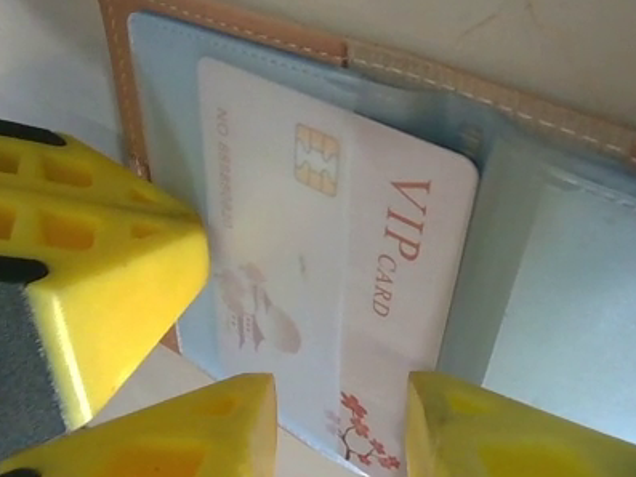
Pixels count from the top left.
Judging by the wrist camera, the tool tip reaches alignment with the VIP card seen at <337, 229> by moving up.
